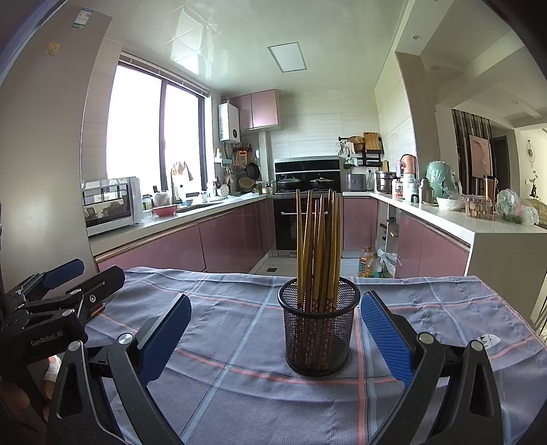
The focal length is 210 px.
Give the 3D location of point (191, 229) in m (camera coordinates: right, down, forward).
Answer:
(-0.495, -0.048, 1.192)

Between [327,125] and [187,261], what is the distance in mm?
2592

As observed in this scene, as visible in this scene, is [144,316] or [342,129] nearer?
[144,316]

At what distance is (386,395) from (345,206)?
2.335m

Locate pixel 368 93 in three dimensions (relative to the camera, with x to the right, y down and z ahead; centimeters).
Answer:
(135.5, -208.1, 230.1)

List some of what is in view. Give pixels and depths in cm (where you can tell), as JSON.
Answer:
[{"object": "checked cloth", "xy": [239, 394], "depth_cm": 18.5}, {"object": "mesh cup", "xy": [317, 328]}]

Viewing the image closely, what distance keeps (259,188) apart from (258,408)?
2820 millimetres

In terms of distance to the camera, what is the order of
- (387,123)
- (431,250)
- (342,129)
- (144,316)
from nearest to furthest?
(144,316)
(431,250)
(387,123)
(342,129)

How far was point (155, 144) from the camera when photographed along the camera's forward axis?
1599 mm

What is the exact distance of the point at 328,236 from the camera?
0.865 ft

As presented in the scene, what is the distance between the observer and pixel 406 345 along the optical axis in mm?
62

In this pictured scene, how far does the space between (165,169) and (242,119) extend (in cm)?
146.7

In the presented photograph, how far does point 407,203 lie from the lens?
1.067 metres

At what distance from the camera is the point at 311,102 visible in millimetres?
2563

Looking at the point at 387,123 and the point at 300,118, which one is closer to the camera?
the point at 387,123

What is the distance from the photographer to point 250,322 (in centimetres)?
32.2

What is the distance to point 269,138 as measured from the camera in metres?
2.868

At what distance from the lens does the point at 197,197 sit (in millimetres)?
2103
